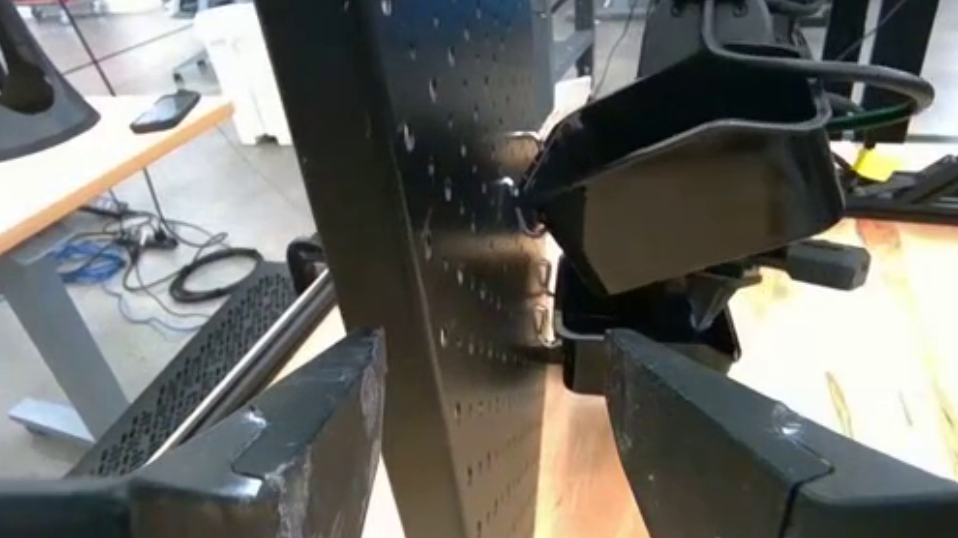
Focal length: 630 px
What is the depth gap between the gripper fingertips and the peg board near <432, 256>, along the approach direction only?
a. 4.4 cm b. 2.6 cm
a
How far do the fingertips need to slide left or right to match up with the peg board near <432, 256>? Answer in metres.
left by 0.014 m
